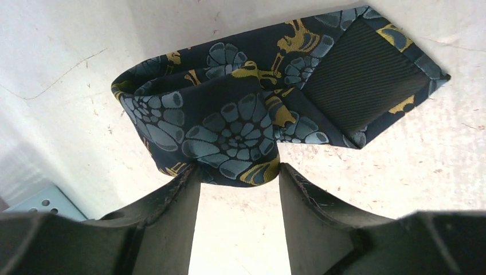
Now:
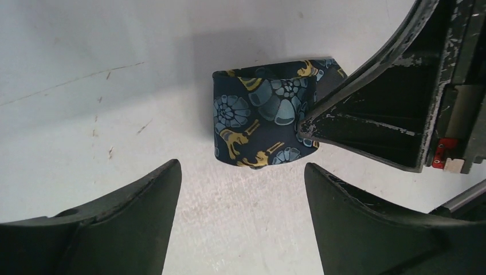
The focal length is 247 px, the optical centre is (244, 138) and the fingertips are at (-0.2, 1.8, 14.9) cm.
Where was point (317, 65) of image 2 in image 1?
[317, 28]
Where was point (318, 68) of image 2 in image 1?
[320, 33]
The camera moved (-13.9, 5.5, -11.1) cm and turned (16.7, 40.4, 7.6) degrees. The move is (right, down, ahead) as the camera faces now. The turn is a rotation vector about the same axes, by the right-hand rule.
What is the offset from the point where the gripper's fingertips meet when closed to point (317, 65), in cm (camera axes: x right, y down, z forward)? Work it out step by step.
Match in image 1: (317, 28)
Lens distortion: small
Without the rotation = (317, 28) rotated by (-16.7, -40.4, -7.6) degrees = (124, 108)
Disparity in x = 124 - 317 = -193 px
Pixels from centre = 124 - 244 = -120 px
Depth = (focal length * move right - pixels from centre * move ahead) / disparity = (247 * (-13.9) - (-120) * (-11.1)) / (-193) = (-3433.3 - 1332) / (-193) = -4765.3 / (-193) = 24.7 cm
Right of the camera = (x - centre x) * depth / focal length = (317 - 244) * 24.7 / 247 = 7.3 cm
Down from the camera = (y - centre y) * depth / focal length = (65 - 138) * 24.7 / 247 = -7.3 cm
Offset = (right, down, depth) - fingertips = (7.3, -7.3, 24.7) - (-0.2, 1.8, 14.9) = (7.5, -9.1, 9.8) cm
If I closed now, would that point be between the fingertips? no
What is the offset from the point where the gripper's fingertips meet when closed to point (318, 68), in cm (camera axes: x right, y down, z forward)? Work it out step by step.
Match in image 1: (320, 33)
Lens distortion: small
Without the rotation = (320, 33) rotated by (-16.7, -40.4, -7.6) degrees = (128, 113)
Disparity in x = 128 - 318 = -190 px
Pixels from centre = 128 - 244 = -116 px
Depth = (focal length * move right - pixels from centre * move ahead) / disparity = (247 * (-13.9) - (-116) * (-11.1)) / (-190) = (-3433.3 - 1287.6) / (-190) = -4720.9 / (-190) = 24.8 cm
Right of the camera = (x - centre x) * depth / focal length = (318 - 244) * 24.8 / 247 = 7.4 cm
Down from the camera = (y - centre y) * depth / focal length = (68 - 138) * 24.8 / 247 = -7.0 cm
Offset = (right, down, depth) - fingertips = (7.4, -7.0, 24.8) - (-0.2, 1.8, 14.9) = (7.6, -8.8, 9.9) cm
If I closed now, would that point be between the fingertips? no
